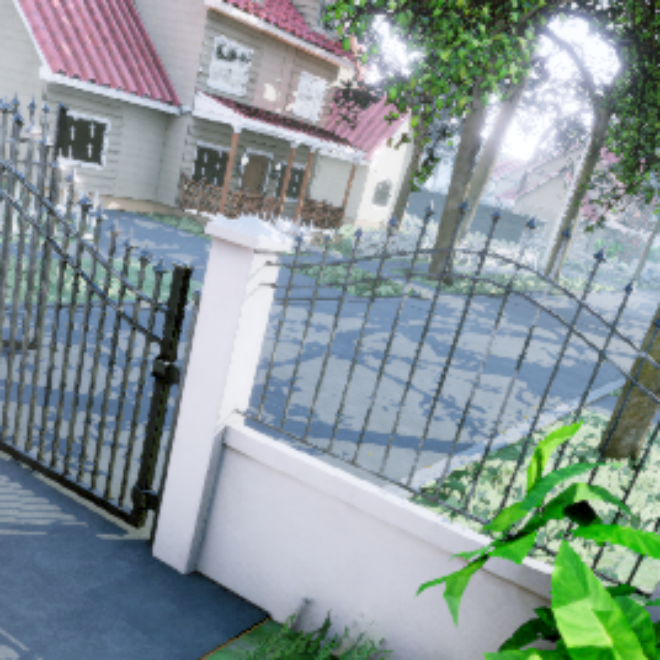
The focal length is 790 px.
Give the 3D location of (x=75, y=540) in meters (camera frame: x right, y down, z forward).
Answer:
(-1.99, 1.63, 5.81)

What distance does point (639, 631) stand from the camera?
281 centimetres

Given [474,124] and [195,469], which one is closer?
[195,469]

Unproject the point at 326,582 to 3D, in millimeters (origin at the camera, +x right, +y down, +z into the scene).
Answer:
(-21, 1756, 5259)

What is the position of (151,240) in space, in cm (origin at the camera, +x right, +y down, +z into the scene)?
(-482, -222, 2177)

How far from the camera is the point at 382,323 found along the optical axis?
62.7 ft

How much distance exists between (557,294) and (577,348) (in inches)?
642

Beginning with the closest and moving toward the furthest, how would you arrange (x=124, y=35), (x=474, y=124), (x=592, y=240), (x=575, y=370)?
(x=575, y=370), (x=124, y=35), (x=474, y=124), (x=592, y=240)

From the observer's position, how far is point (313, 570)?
5.31m

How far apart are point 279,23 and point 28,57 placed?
29.2 ft

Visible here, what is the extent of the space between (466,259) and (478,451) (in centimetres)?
3070

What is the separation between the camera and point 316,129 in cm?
3200

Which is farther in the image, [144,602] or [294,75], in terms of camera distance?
[294,75]

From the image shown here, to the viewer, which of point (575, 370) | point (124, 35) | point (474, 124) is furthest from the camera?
point (474, 124)

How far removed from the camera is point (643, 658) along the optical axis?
8.26 feet

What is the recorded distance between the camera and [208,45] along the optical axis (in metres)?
26.5

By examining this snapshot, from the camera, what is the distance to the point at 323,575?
527 centimetres

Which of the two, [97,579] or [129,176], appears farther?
[129,176]

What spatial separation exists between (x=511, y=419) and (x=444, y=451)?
3006 millimetres

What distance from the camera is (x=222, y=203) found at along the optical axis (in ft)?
86.2

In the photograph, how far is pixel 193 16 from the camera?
2643 centimetres

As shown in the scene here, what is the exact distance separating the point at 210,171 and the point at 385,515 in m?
24.5

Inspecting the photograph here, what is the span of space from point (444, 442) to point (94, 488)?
19.3ft
